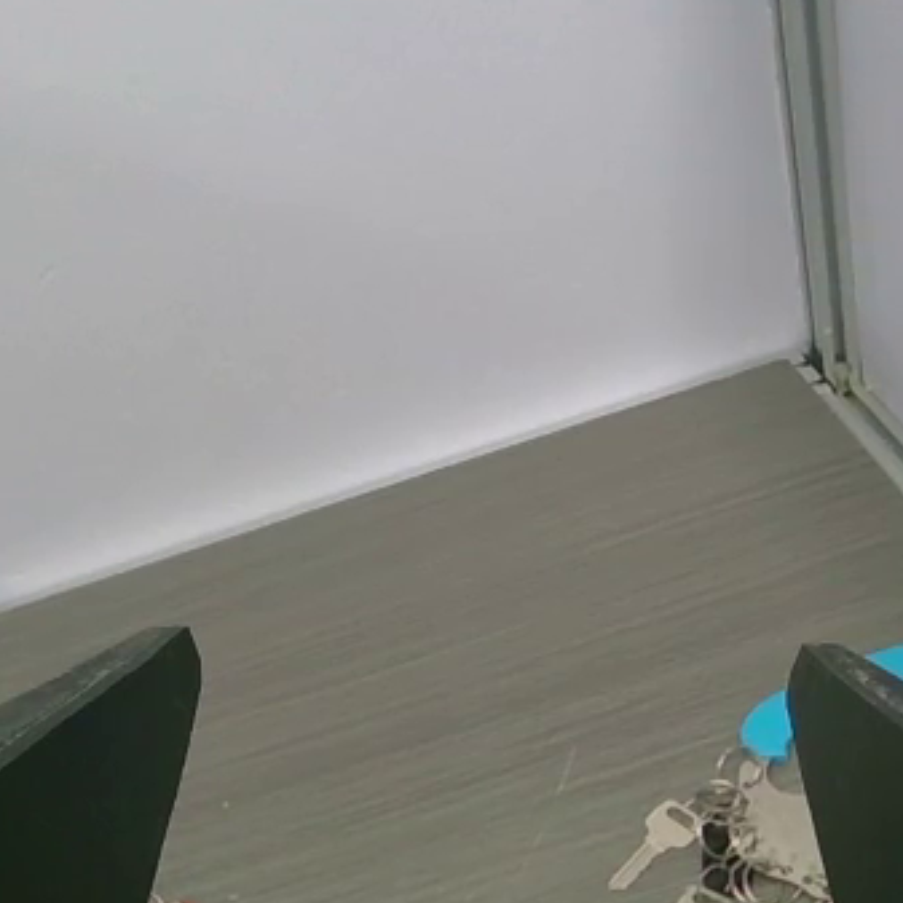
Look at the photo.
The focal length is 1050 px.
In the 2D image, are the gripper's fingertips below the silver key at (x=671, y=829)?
no
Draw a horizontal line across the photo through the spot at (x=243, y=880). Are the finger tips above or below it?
above
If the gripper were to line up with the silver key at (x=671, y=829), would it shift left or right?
right
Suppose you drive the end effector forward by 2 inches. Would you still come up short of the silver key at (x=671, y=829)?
yes
